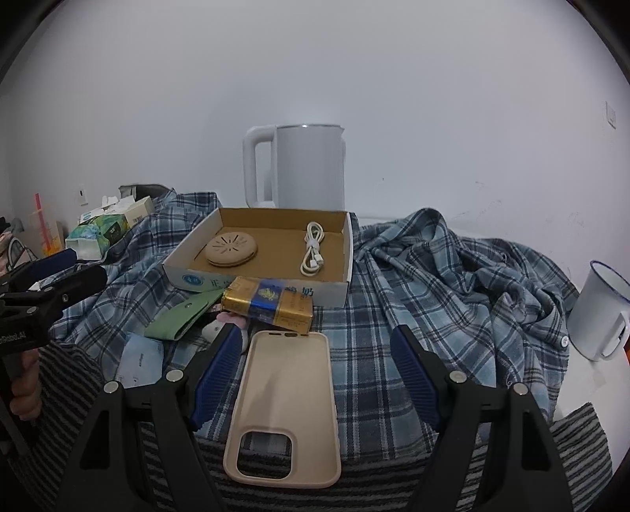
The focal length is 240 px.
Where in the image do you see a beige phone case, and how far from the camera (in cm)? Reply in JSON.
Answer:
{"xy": [288, 406], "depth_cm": 15.8}

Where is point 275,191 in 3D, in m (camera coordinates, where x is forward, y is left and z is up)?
(0.441, 0.072, 0.136)

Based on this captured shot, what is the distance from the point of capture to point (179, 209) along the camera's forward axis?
16.90 inches

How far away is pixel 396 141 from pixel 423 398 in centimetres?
52.0

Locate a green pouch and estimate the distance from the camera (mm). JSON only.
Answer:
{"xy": [181, 315], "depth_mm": 225}

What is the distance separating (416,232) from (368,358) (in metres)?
0.223

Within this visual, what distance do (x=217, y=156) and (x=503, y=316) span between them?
633mm

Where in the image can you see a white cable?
(313, 254)

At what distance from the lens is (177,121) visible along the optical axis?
1.567ft

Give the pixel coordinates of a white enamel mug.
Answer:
(603,311)

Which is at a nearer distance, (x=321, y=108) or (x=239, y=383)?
(x=239, y=383)

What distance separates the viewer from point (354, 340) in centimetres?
22.8

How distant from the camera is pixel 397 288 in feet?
0.985

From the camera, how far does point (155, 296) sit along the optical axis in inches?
10.54

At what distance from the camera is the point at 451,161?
1.498ft

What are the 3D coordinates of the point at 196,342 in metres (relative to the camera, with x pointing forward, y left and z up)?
(0.218, 0.120, -0.080)

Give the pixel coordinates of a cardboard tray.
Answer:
[347,252]

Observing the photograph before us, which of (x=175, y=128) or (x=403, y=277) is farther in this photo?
(x=175, y=128)

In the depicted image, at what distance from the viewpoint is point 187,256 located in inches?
12.81

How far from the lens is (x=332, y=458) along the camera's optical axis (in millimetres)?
120

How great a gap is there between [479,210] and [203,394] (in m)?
0.653

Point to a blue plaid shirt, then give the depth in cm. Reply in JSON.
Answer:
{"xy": [453, 276], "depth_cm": 28.8}

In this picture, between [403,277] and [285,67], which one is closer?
[403,277]
